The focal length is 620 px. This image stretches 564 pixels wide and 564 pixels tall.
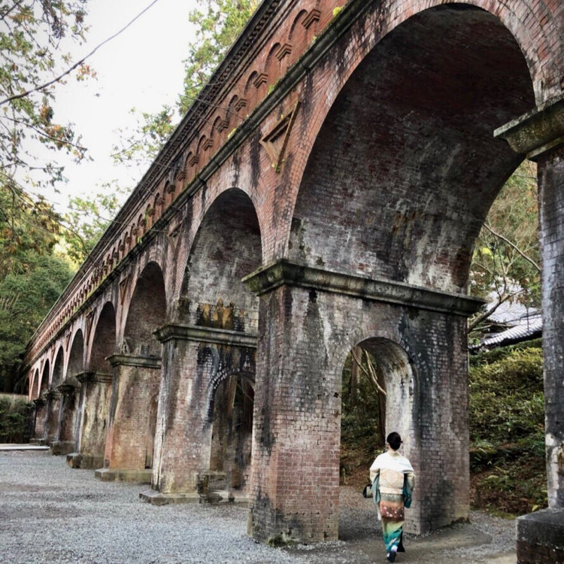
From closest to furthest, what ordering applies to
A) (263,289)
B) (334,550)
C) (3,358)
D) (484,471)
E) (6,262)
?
(334,550) → (263,289) → (484,471) → (6,262) → (3,358)

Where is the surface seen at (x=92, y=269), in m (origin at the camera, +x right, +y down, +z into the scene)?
(-7.92, -0.52, 25.80)

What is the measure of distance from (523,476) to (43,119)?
951 centimetres

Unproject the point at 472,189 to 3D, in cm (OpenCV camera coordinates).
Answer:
(279, -136, 902)

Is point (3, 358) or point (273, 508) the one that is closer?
point (273, 508)

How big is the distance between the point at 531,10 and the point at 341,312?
4.59m

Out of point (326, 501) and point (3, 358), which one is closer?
point (326, 501)

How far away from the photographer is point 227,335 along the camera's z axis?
41.3 feet

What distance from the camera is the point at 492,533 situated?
8273 millimetres

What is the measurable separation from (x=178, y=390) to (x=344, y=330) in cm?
488

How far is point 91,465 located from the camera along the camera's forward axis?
66.5ft

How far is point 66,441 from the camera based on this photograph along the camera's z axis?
88.1ft

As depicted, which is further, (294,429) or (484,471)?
(484,471)

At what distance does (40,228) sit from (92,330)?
14237 mm

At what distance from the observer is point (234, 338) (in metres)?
12.6

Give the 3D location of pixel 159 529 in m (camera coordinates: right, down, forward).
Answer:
(-1.68, 3.41, 8.47)

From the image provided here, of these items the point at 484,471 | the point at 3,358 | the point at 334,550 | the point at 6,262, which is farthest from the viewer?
the point at 3,358

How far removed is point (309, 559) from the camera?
675 centimetres

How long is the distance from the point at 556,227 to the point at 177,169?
1193 centimetres

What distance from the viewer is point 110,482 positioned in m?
15.5

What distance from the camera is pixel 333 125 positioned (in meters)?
8.15

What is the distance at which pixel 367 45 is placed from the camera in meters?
7.32

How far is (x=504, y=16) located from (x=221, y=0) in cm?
2029
